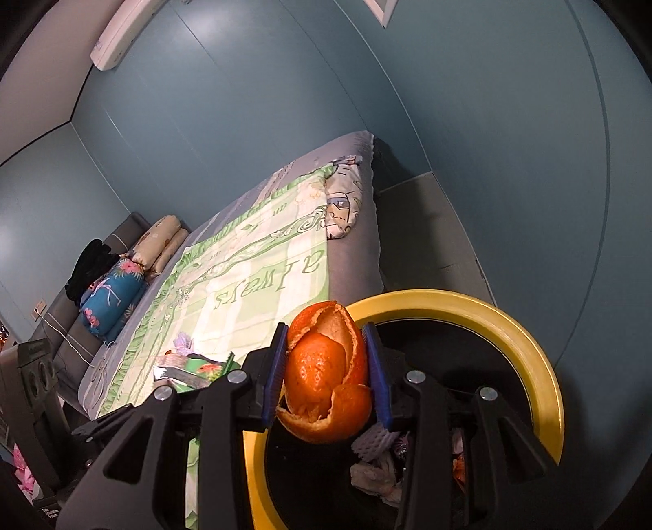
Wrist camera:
Question: Compare the depth of the curled orange peel at (326, 371) and the spot at (220, 221); which is closer to the camera?
Answer: The curled orange peel at (326, 371) is closer.

Question: How much is the distance from the curled orange peel at (326, 371) to the spot at (166, 380)?
Answer: It comes to 0.122 m.

Question: What's the extra depth of the spot at (184, 256) beyond the spot at (166, 380)?
Answer: About 1.095 m further away.

Question: Could you work out the distance between the spot at (161, 238) and the spot at (316, 456)?
Answer: Roughly 2.117 m in a straight line.

Question: The spot at (316, 456) and the spot at (134, 319): how much farther off is the second one?
Answer: 0.988 m.

Question: Say which is more distant from the camera: the spot at (161, 238) or the spot at (432, 291).
Answer: I think the spot at (161, 238).

Question: Can you estimate how far the spot at (184, 256) is from the spot at (220, 221)?
Answer: Roughly 0.438 m in a straight line.

Question: I want to know how far the spot at (134, 319) is from the spot at (432, 291).
Answer: Best guess: 1.688 m.

